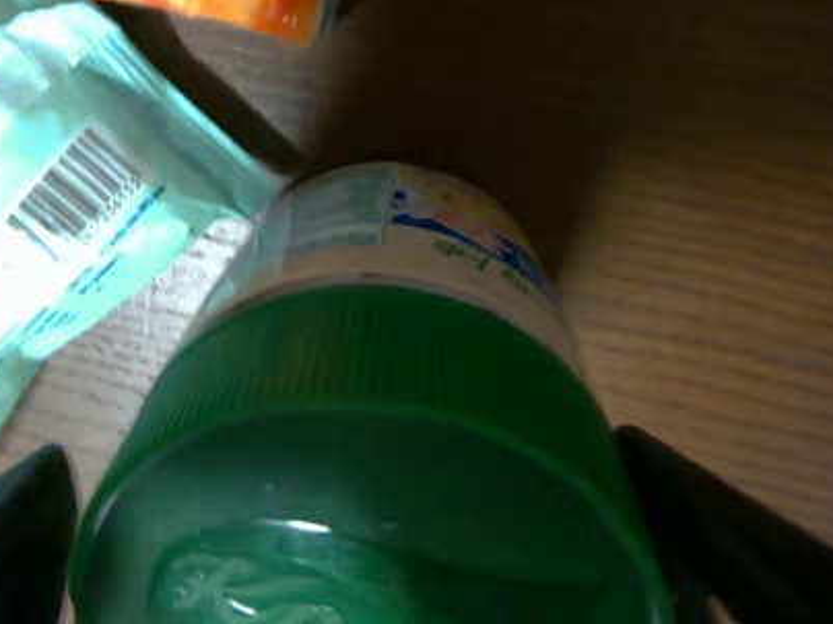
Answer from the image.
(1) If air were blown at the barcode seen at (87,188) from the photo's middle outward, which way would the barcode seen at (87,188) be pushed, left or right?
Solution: left
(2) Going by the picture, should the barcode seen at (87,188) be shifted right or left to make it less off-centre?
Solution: right
